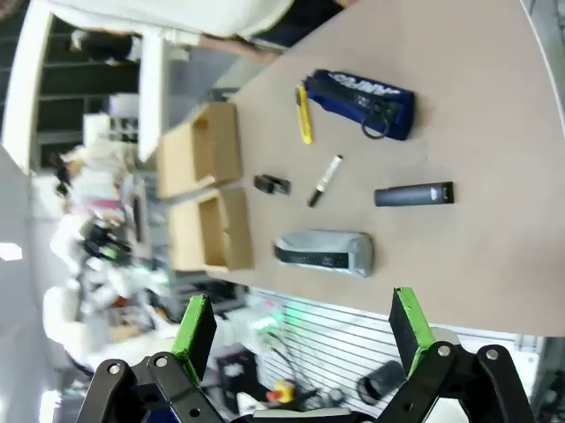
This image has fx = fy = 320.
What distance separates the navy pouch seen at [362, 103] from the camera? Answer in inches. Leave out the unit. 17.3
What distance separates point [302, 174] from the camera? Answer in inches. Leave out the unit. 28.0
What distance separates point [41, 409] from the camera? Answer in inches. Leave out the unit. 117.3
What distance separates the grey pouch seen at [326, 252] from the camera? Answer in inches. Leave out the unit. 21.5
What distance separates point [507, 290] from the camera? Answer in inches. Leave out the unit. 14.1
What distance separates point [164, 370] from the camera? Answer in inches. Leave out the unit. 3.6
